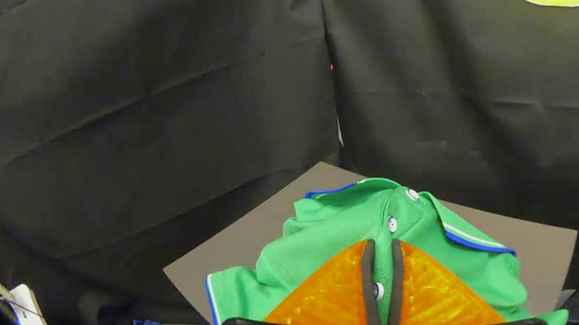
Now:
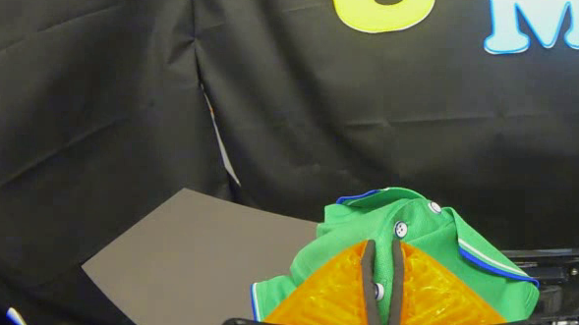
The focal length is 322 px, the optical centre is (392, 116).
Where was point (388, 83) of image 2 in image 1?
[550, 63]
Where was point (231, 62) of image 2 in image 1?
[366, 16]
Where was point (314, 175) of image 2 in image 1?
[438, 152]
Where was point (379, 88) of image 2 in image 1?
[539, 67]
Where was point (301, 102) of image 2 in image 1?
[444, 71]
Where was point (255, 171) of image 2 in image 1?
[371, 140]
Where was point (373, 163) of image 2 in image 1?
[511, 147]
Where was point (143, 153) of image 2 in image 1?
[244, 110]
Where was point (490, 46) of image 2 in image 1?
out of view
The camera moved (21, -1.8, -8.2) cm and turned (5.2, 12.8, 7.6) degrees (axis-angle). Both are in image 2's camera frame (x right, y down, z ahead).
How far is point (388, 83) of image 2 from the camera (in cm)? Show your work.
In image 1: (550, 63)
Lens distortion: too large to triangulate
Estimated depth ≈ 87.2 cm
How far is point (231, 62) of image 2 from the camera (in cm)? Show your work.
In image 1: (366, 16)
Lens distortion: too large to triangulate
Estimated depth ≈ 91.0 cm
